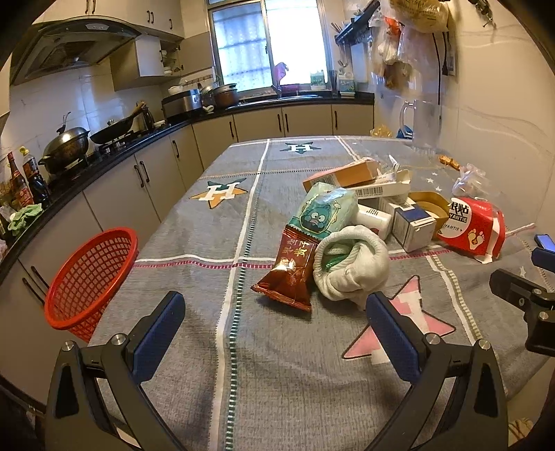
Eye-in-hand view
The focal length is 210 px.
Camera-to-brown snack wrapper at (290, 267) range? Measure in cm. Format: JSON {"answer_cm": 16.3}
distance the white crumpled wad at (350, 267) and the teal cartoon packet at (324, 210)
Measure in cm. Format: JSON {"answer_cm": 9.1}
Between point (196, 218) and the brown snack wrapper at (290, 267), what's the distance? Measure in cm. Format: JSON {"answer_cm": 18.4}
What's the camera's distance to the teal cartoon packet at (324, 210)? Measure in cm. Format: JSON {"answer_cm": 21.5}
